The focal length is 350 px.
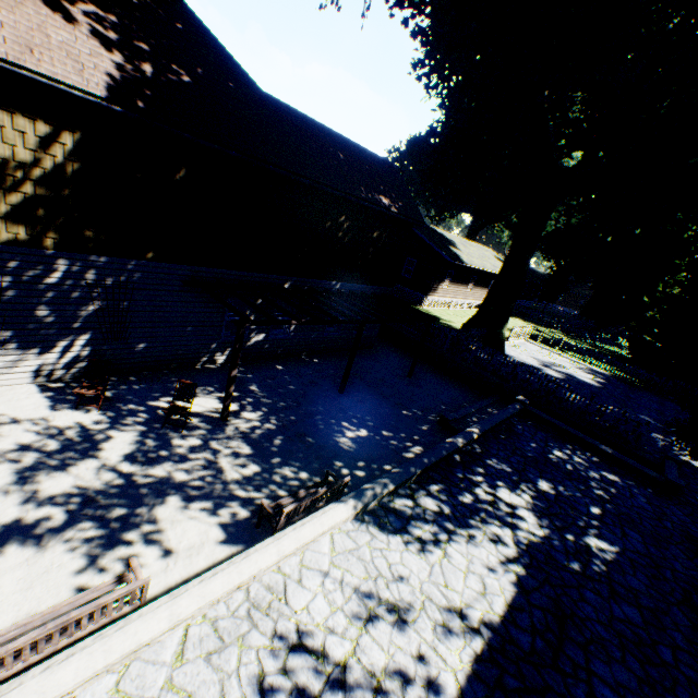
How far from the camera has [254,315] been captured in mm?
12906

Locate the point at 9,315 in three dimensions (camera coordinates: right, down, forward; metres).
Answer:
(-7.89, -0.77, 8.11)

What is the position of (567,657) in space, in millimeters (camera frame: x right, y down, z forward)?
(3331, 4693, 5316)

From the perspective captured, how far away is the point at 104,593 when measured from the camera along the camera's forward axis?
5.24 m

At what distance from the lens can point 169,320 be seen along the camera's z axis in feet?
35.3

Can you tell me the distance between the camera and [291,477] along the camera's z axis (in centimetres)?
856

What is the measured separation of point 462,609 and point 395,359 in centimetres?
1372

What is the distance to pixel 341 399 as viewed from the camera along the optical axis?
42.4 ft

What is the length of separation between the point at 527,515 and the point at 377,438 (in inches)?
179

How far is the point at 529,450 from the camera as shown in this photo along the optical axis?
36.7 ft

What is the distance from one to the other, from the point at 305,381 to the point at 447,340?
8974mm

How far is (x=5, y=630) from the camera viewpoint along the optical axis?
4.18m

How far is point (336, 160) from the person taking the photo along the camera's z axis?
44.9ft

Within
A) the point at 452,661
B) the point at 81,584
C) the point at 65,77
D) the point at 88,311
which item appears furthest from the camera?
the point at 88,311

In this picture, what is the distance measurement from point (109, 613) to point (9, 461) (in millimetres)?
4322

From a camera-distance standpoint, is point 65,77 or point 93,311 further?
point 93,311

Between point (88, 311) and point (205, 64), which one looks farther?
point (205, 64)

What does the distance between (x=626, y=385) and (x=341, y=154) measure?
24654mm

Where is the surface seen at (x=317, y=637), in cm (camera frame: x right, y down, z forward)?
(-41, 380, 460)

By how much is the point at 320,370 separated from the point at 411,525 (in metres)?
8.66

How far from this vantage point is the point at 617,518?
9.10 m

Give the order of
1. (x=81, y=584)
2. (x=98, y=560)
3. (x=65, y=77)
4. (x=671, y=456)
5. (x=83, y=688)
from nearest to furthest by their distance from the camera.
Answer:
(x=83, y=688) < (x=81, y=584) < (x=98, y=560) < (x=65, y=77) < (x=671, y=456)

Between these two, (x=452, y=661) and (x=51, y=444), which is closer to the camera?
(x=452, y=661)
